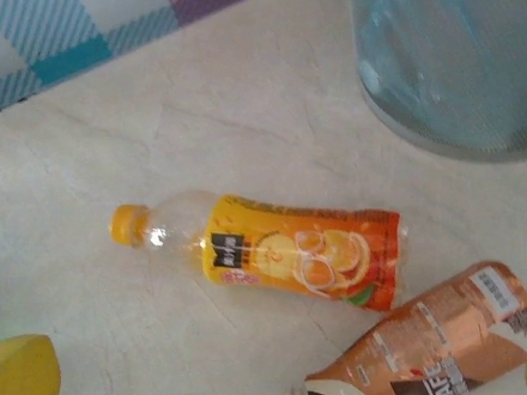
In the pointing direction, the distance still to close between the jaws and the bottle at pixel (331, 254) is 17 cm.
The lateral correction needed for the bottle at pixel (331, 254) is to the right.
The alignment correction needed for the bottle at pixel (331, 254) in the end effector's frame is 3 cm right and 9 cm down.
